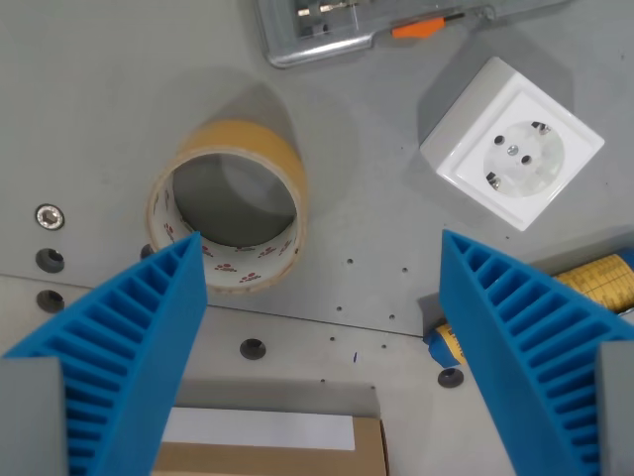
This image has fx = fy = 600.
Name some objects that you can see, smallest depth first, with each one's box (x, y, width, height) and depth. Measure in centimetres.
1. white power socket: [421, 58, 183, 173]; 31.7 cm
2. brown tape roll: [146, 121, 162, 173]; 35.2 cm
3. cardboard box: [153, 409, 235, 67]; 40.5 cm

